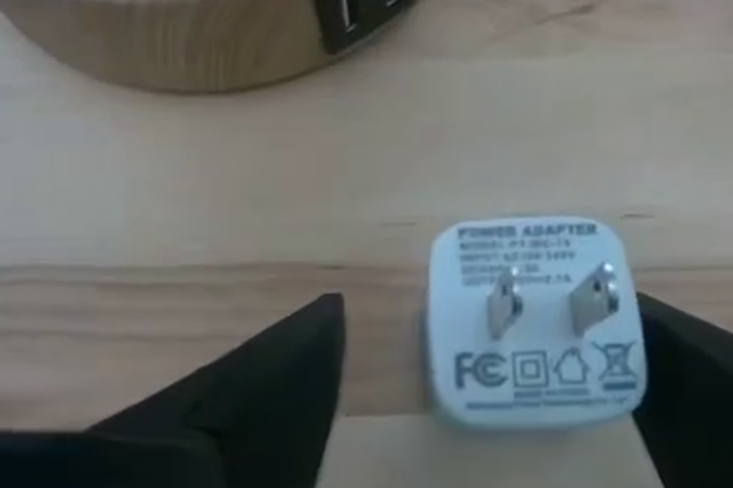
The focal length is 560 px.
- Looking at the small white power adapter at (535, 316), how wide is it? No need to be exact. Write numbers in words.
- three centimetres
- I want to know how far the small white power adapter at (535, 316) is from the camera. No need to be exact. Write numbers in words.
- nine centimetres
